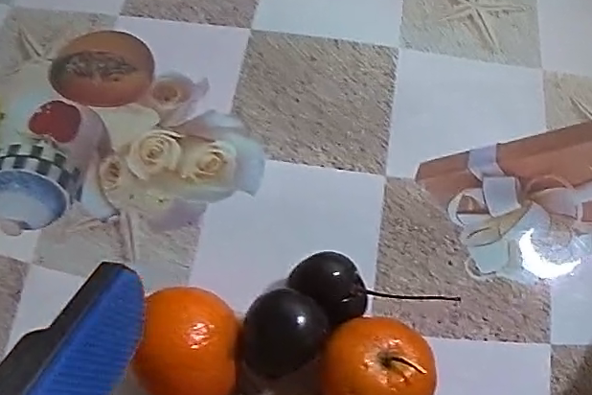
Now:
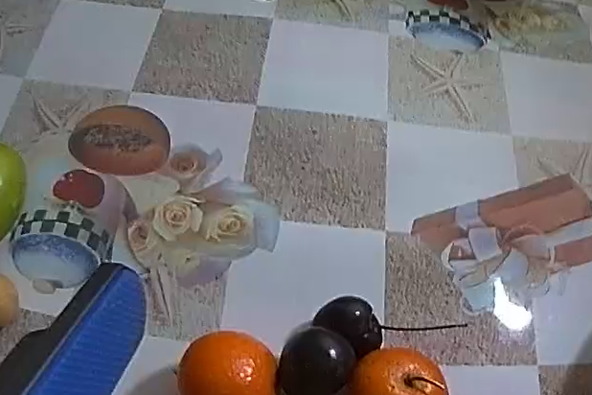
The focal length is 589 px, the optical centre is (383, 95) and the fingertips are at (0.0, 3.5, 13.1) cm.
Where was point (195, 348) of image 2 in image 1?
[151, 304]
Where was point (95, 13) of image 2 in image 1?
out of view
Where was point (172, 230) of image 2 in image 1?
[147, 168]
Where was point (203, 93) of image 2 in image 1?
[195, 16]
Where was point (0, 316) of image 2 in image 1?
out of view
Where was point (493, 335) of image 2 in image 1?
[501, 304]
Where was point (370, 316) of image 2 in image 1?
[353, 278]
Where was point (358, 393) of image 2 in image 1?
[328, 369]
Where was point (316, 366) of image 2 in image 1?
[281, 336]
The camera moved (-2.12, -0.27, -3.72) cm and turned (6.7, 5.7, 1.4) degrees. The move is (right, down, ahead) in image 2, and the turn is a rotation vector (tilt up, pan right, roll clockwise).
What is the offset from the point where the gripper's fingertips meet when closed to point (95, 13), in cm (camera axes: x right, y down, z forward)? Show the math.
Match in image 1: out of view, so can't triangulate
Depth by eye ≈ 31.1 cm
Right of the camera ≈ -16.8 cm
Down from the camera ≈ -4.7 cm
Offset = (right, down, depth) − fingertips = (-16.8, -4.7, 31.1) − (0.0, 3.5, 13.1) = (-16.8, -8.2, 18.0) cm
Between the fingers? no
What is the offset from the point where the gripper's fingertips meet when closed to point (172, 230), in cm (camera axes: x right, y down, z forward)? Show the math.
Match in image 1: (147, 168)
Lens distortion: large, but it has little effect on this depth
With the camera's turn undone = (147, 168) rotated by (-6.7, -5.7, -1.4) degrees = (72, 252)
Parallax in x = 72 − 172 = -100 px
Pixels from centre = 72 − 383 = -311 px
Depth = (focal length × move right − pixels from centre × move ahead) ÷ parallax = (589 × (-2.12) − (-311) × (-3.72)) ÷ (-100) = (-1248.68 − 1156.92) ÷ (-100) = -2405.6 ÷ (-100) = 24.1 cm
Right of the camera ≈ -9.2 cm
Down from the camera ≈ 5.9 cm
Offset = (right, down, depth) − fingertips = (-9.2, 5.9, 24.1) − (0.0, 3.5, 13.1) = (-9.2, 2.4, 11.0) cm
Between the fingers? no
